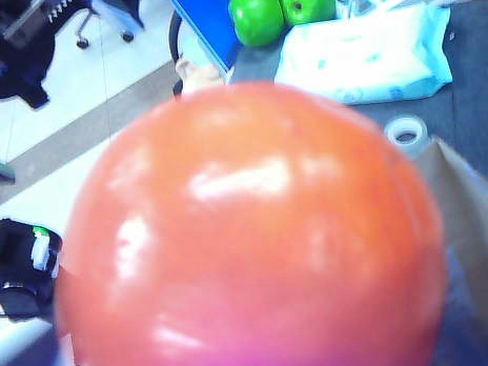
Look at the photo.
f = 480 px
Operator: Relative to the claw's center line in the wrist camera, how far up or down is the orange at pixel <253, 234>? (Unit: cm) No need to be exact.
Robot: 3 up
